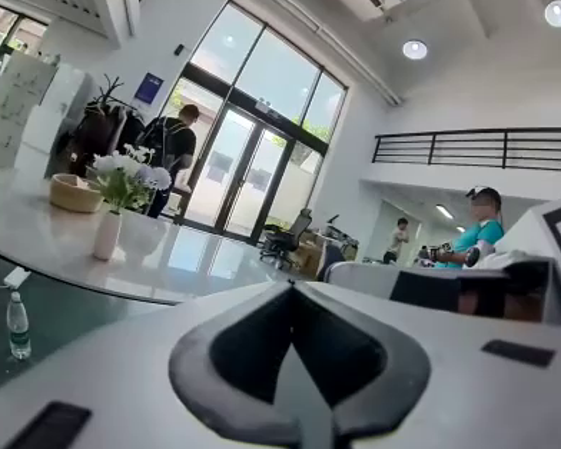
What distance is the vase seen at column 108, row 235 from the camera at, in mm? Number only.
478
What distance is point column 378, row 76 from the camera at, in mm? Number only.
4175
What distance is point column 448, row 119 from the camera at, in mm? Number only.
3648
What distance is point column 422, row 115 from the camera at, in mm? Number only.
4179
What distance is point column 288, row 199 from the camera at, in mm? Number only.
4763
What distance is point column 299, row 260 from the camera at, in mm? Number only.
4143
